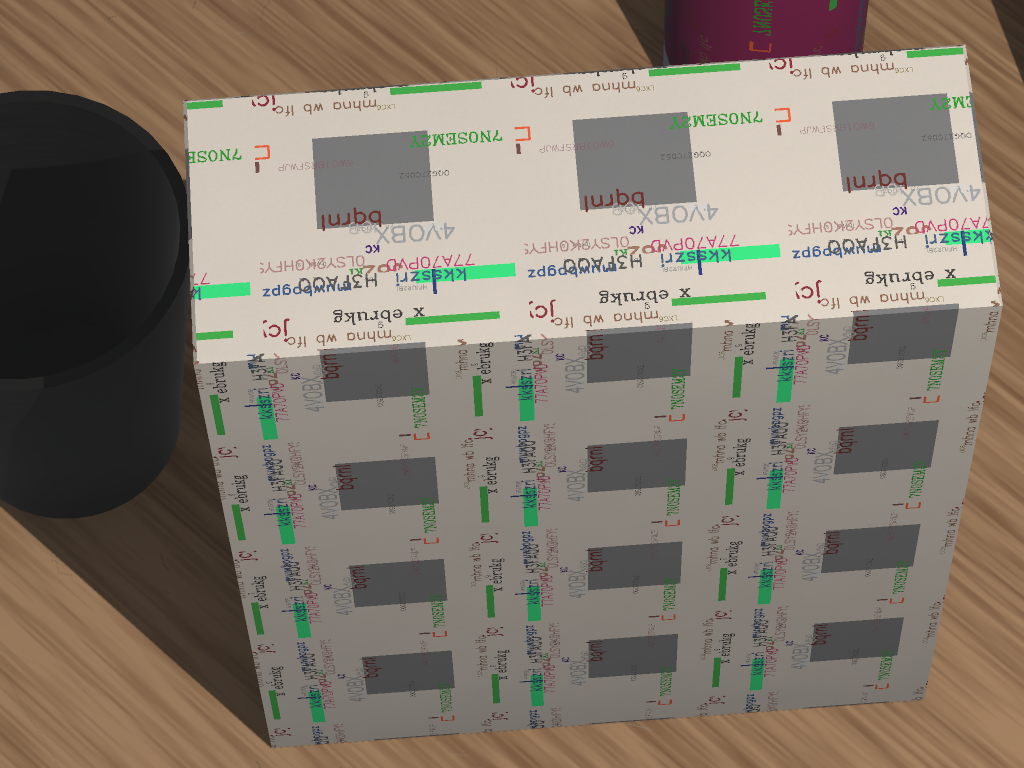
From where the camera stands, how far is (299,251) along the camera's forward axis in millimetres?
792

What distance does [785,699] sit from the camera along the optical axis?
0.97 meters

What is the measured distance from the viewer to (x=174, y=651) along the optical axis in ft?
3.22

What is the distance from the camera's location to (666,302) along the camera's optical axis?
78.5 cm

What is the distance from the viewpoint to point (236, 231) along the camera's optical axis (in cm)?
79.4

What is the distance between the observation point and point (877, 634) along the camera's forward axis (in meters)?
0.93

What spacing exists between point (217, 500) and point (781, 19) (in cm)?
18.6

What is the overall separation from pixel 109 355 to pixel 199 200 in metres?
0.12

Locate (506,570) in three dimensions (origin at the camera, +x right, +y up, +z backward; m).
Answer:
(-0.001, -0.042, -0.883)

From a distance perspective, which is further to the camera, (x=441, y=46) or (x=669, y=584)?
(x=441, y=46)

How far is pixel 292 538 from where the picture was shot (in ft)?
2.82

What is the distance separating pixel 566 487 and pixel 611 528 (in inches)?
0.99

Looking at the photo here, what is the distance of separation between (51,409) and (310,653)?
8.3cm

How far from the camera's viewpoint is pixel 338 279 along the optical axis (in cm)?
78.9

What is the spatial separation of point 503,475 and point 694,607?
9.0 cm

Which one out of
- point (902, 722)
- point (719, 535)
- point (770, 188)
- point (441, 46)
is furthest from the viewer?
point (441, 46)

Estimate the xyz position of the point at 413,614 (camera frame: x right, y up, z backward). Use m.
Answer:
(-0.022, -0.052, -0.902)

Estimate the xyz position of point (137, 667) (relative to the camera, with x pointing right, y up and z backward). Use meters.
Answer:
(-0.093, -0.070, -0.981)

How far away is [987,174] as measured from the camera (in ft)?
3.41

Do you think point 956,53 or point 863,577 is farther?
point 863,577

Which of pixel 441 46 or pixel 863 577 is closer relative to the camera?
pixel 863 577

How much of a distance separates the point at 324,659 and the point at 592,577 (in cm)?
7.2

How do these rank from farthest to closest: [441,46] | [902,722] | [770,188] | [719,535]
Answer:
[441,46] → [902,722] → [719,535] → [770,188]
